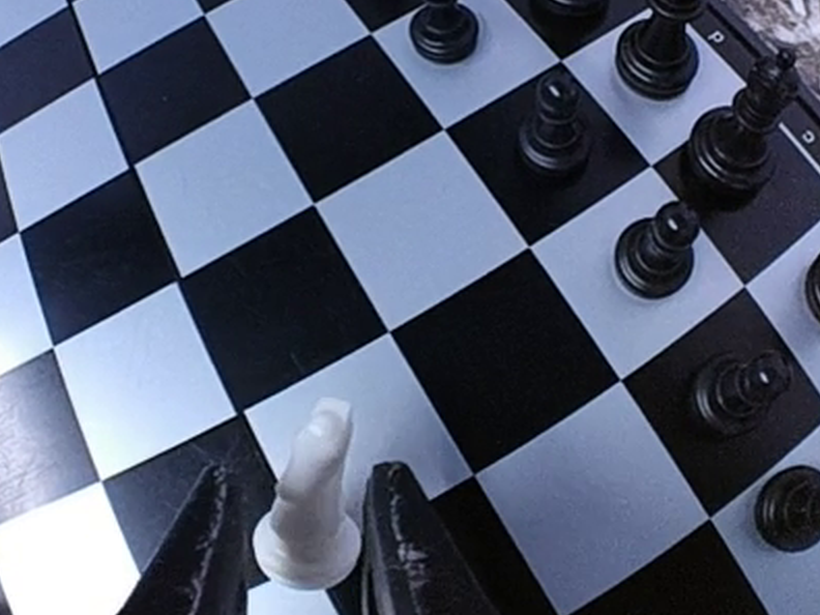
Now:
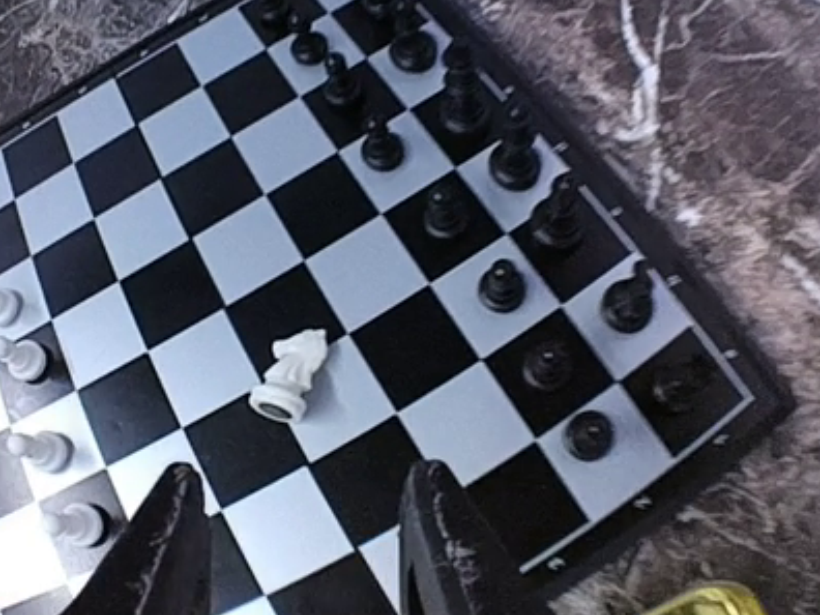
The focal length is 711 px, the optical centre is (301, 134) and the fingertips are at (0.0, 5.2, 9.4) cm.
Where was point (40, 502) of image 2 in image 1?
out of view
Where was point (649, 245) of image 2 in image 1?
out of view
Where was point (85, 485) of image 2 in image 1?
out of view
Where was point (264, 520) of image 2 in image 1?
out of view
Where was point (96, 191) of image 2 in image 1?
[3, 98]
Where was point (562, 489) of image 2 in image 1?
[749, 597]
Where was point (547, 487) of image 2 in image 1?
[726, 594]
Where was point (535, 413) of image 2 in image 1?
[710, 472]
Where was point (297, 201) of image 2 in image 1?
[304, 109]
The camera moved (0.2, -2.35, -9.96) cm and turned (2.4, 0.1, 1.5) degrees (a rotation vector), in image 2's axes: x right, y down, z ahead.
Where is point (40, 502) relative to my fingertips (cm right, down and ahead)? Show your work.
In image 1: out of view, so can't triangulate
Depth by eye ≈ 21.7 cm
Right of the camera ≈ -9.3 cm
Down from the camera ≈ 13.0 cm
Offset = (right, down, depth) − fingertips = (-9.3, 13.0, 21.7) − (0.0, 5.2, 9.4) = (-9.3, 7.8, 12.3) cm
Between the fingers? no
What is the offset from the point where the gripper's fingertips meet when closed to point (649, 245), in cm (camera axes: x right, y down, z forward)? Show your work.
In image 1: out of view, so can't triangulate
Depth by eye ≈ 21.8 cm
Right of the camera ≈ 11.7 cm
Down from the camera ≈ 3.7 cm
Offset = (right, down, depth) − fingertips = (11.7, 3.7, 21.8) − (0.0, 5.2, 9.4) = (11.7, -1.5, 12.4) cm
Between the fingers? no
